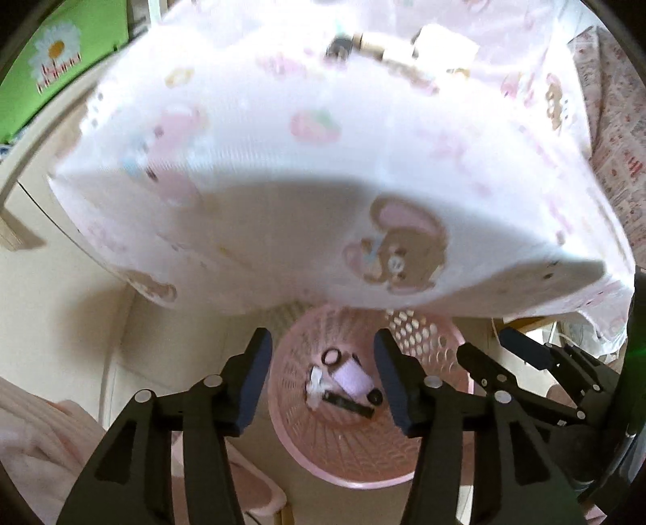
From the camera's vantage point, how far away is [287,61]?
0.132 meters

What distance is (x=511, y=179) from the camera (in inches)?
3.73

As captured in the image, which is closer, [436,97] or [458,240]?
[458,240]

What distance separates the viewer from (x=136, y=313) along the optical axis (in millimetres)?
443

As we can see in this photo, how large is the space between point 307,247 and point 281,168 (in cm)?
4.6

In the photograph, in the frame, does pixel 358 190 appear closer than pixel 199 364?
Yes

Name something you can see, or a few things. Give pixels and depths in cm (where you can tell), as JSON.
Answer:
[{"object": "black strip", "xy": [347, 403], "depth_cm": 41.9}, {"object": "pink perforated basket", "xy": [428, 347], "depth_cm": 32.4}, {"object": "black ring", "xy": [331, 356]}, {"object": "crumpled white tissue", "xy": [314, 384], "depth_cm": 42.8}, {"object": "pink bear-print cloth", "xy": [323, 170], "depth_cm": 8.1}]

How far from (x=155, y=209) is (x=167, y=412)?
0.315ft

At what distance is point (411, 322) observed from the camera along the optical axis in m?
0.334

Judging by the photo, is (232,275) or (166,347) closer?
(232,275)

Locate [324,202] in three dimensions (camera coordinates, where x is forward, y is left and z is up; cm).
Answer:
(8.9, -0.1, 2.5)

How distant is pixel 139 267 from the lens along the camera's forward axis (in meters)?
0.193

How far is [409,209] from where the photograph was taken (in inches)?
3.36

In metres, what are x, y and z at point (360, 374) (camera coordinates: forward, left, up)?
(0.438, -0.075, -0.200)

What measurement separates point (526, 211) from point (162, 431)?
0.176 meters

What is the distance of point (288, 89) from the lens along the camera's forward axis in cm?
10.7

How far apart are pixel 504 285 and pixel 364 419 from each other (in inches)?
15.73

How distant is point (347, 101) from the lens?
10.5 cm
